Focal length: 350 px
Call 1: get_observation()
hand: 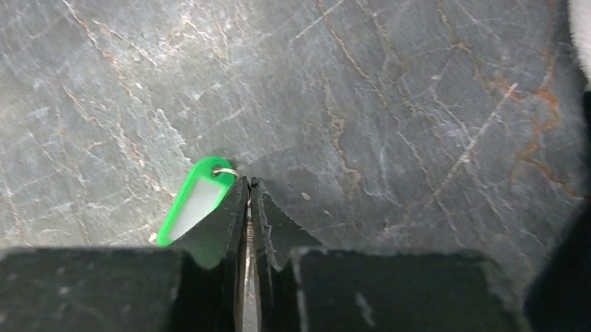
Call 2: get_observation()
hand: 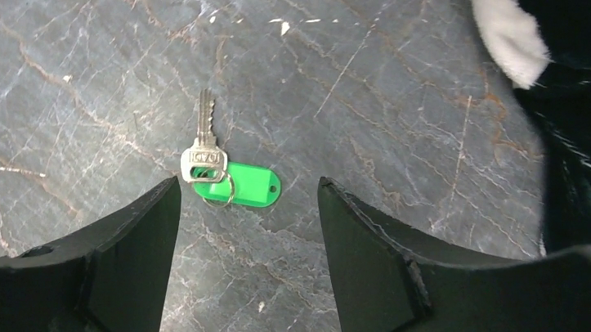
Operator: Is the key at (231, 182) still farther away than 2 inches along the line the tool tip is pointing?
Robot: no
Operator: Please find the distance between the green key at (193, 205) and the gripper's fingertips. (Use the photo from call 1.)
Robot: Distance is 1.2 inches.
